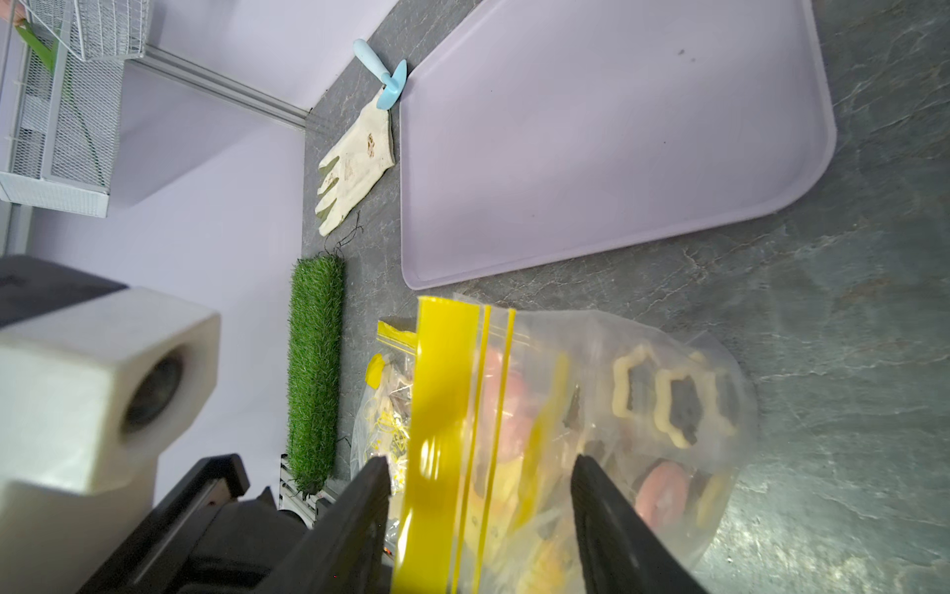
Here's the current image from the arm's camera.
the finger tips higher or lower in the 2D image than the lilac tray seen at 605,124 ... lower
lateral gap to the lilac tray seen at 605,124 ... right 10 cm
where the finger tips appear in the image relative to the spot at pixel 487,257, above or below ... below
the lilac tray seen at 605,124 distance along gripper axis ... 22 cm
